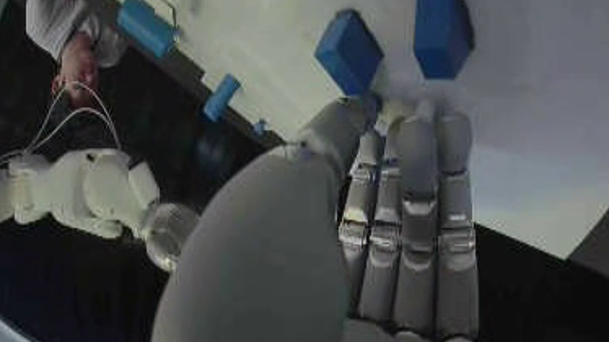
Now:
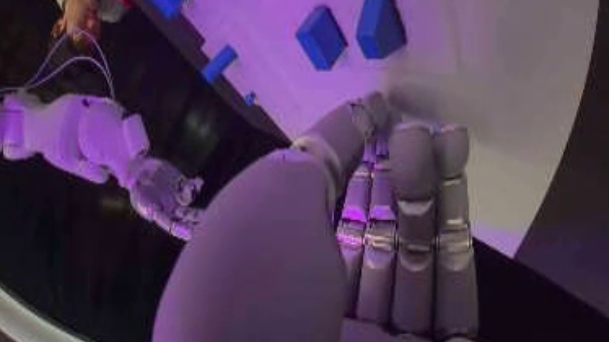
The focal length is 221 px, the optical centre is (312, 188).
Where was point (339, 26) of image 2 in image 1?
[372, 34]
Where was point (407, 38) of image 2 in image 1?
[475, 42]
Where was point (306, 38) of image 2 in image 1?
[331, 57]
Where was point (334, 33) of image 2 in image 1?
[367, 44]
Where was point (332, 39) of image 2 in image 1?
[365, 53]
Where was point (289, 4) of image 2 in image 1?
[298, 15]
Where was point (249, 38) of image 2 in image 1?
[252, 63]
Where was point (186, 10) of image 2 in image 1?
[178, 43]
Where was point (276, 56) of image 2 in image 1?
[285, 79]
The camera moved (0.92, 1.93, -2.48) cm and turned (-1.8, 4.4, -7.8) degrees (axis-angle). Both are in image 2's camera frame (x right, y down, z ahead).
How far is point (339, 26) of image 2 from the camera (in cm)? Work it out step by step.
Match in image 1: (372, 34)
Lens distortion: too large to triangulate
Estimated depth ≈ 9.5 cm
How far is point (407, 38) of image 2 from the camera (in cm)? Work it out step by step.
Match in image 1: (475, 42)
Lens distortion: too large to triangulate
Estimated depth ≈ 7.7 cm
